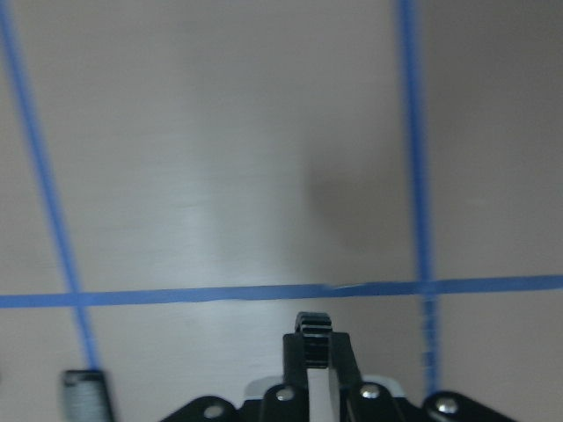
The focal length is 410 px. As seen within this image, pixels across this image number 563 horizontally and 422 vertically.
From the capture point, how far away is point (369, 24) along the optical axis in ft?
0.77

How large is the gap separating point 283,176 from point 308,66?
0.07 m

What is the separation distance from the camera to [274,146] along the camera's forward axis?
25.4cm

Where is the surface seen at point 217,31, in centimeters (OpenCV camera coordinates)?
(-3.9, -10.8, 24.2)

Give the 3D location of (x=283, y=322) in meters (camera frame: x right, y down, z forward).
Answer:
(0.000, 0.075, 0.279)

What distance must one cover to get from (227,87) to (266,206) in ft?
0.25

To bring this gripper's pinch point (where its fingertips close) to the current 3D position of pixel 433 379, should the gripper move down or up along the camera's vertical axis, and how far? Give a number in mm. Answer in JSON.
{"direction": "down", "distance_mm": 57}

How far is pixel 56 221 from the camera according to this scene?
0.909 ft

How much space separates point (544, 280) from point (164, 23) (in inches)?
11.14

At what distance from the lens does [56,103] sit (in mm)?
259

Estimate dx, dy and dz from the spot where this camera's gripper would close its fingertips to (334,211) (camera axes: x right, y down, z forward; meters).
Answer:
(0.020, -0.058, 0.099)

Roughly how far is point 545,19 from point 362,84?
10.5cm

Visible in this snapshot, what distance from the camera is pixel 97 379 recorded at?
0.29m

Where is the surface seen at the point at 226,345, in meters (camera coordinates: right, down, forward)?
(-0.040, 0.093, 0.287)

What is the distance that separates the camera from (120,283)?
0.28 m

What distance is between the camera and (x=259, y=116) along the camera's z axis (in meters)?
0.25

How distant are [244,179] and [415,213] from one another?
10.9cm

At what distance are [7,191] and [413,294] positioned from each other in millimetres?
281

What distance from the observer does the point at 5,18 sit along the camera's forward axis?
25.0 cm

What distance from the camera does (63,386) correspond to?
0.995 feet

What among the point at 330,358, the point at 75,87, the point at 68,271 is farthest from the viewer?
the point at 68,271

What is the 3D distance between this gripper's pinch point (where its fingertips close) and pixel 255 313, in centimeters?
12.4

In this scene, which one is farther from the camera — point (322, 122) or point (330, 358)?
point (322, 122)

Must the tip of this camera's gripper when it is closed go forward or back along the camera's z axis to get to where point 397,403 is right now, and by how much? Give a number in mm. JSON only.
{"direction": "back", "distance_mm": 48}

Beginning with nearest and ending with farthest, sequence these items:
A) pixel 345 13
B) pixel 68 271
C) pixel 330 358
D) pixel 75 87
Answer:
1. pixel 330 358
2. pixel 345 13
3. pixel 75 87
4. pixel 68 271

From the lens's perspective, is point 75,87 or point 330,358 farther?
point 75,87

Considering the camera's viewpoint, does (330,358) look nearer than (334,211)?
Yes
